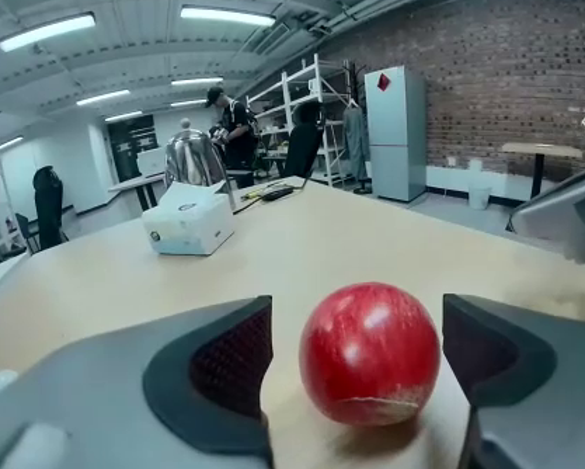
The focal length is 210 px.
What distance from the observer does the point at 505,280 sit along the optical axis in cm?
15.0

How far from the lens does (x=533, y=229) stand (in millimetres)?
102

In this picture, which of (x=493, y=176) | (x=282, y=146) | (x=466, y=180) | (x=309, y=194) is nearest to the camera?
(x=309, y=194)

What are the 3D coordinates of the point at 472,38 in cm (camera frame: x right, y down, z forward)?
(166.6, -194.1, 101.7)

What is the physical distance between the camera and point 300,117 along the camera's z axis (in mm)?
1108

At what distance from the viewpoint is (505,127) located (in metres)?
1.193

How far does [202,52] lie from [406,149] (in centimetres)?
379.1

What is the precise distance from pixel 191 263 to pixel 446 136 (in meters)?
2.615

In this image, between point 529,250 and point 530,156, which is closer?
point 529,250

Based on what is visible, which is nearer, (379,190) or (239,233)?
(239,233)

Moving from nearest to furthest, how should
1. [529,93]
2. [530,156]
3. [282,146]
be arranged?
[529,93] < [530,156] < [282,146]

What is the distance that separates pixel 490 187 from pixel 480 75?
124.9 cm

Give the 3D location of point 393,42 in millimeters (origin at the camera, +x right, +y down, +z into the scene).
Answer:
(1110, -2374, 1742)

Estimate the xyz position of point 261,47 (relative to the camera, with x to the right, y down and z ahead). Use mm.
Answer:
(-770, -3231, 2968)

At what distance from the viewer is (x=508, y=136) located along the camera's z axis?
121.2 centimetres

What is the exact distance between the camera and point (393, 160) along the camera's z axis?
1969 millimetres

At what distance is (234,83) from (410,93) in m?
4.967

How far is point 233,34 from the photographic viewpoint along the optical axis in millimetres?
2708

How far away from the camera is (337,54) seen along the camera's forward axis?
2516 millimetres

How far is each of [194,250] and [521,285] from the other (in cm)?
43.9

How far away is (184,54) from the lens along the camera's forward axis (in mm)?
2799

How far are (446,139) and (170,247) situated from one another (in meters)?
2.635

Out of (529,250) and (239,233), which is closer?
(529,250)
